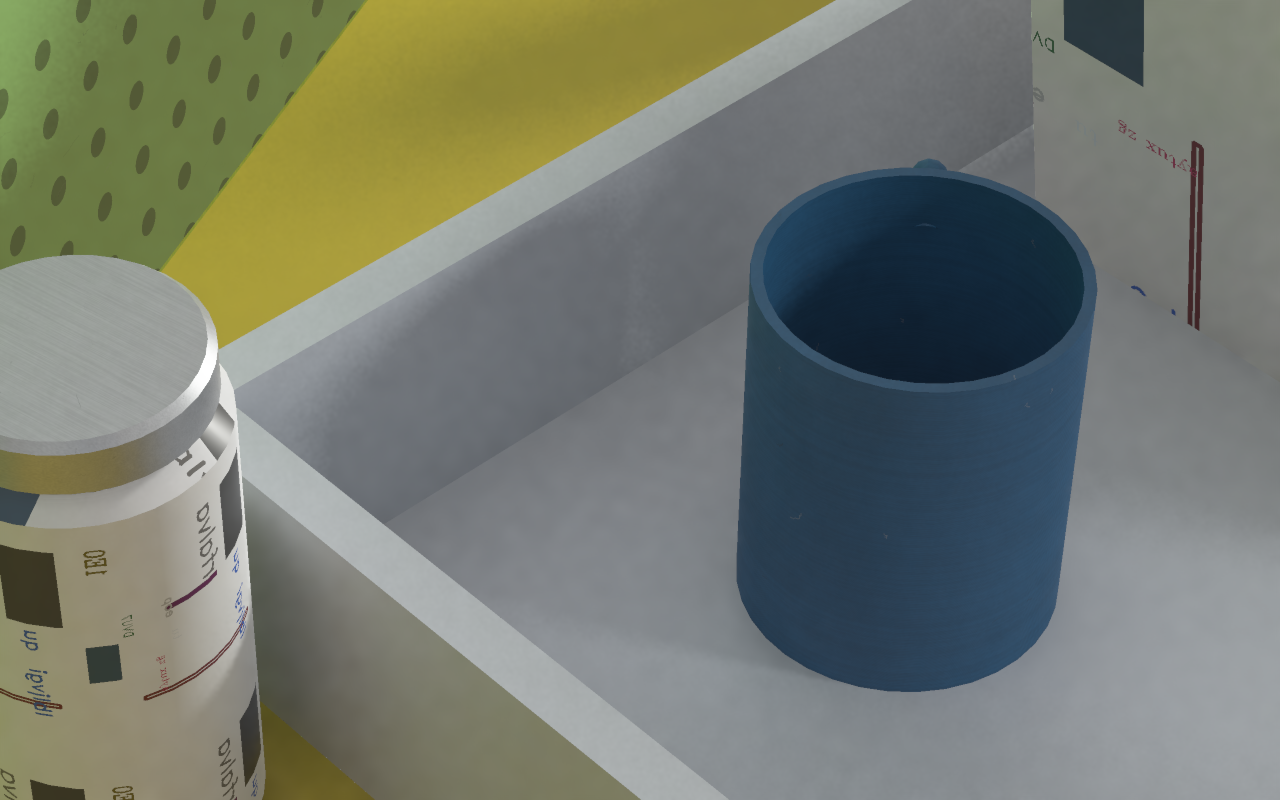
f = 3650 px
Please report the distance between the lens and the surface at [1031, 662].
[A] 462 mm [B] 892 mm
B
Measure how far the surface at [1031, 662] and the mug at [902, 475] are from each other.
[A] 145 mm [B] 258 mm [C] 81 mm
C
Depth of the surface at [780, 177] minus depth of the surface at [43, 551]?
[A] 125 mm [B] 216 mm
B
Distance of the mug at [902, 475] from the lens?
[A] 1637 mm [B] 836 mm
B
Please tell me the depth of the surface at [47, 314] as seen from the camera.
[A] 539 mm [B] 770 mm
B
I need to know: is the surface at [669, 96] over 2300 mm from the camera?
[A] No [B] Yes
A
